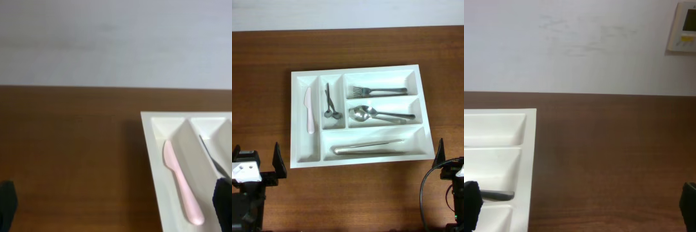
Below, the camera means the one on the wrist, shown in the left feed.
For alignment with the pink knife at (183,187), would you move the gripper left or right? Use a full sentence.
Relative to the end effector, the pink knife at (183,187) falls on the right.
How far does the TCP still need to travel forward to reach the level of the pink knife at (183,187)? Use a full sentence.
The axial distance from the jaws to the pink knife at (183,187) is 7.0 inches.
